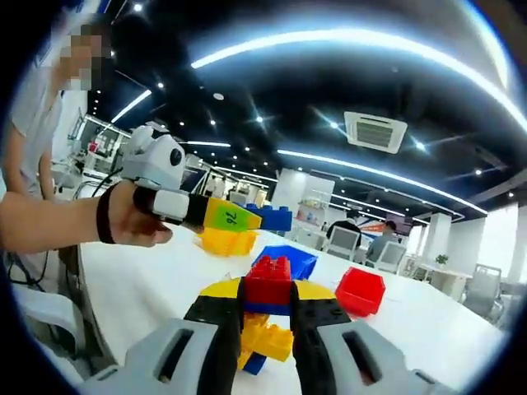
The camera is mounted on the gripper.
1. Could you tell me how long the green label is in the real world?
2.8 centimeters.
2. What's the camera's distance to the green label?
14.3 centimeters.
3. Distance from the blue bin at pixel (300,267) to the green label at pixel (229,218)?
28.4 centimeters.
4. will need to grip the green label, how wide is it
1.9 centimeters.
